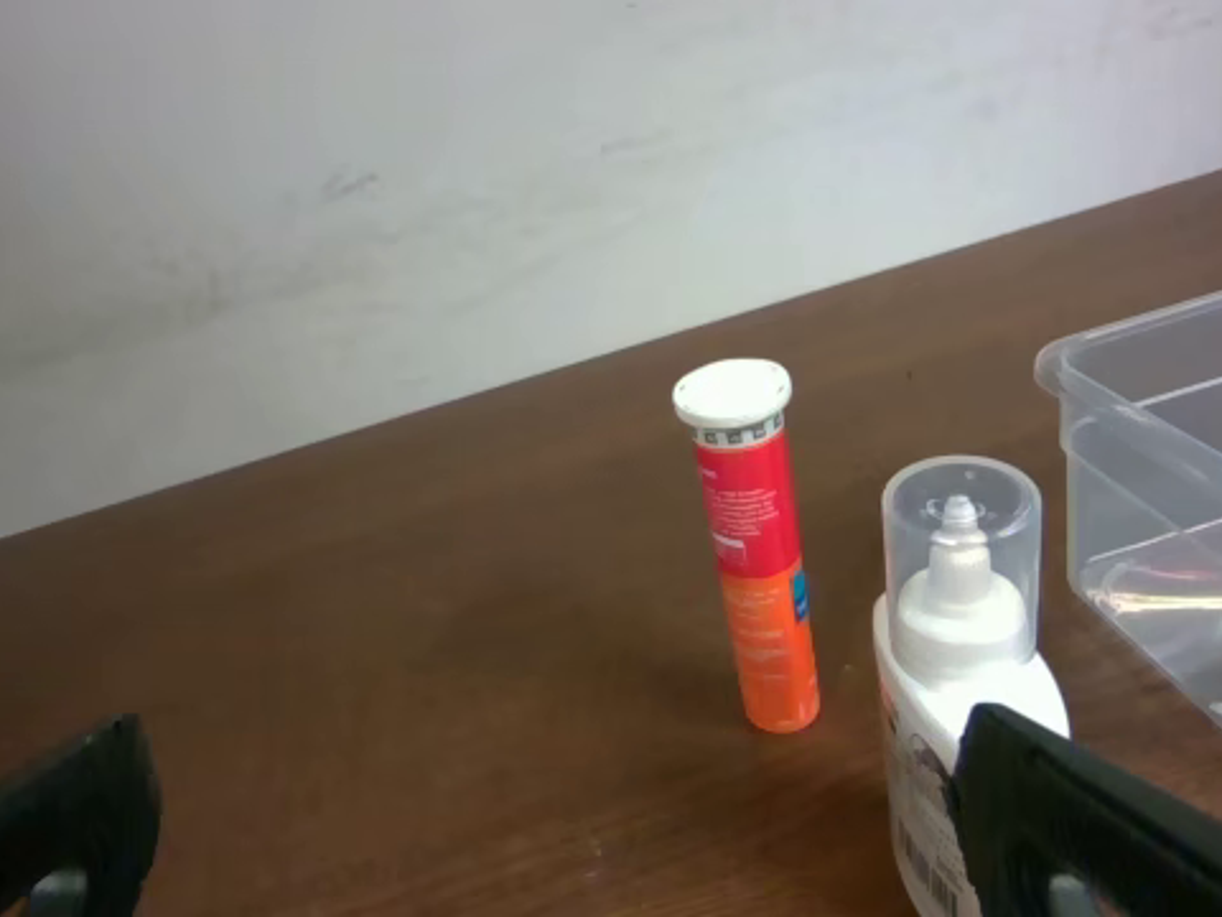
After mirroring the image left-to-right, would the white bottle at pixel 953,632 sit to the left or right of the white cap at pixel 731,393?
Left

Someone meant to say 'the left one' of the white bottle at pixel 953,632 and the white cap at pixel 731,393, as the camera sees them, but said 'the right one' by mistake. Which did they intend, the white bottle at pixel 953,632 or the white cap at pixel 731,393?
The white cap

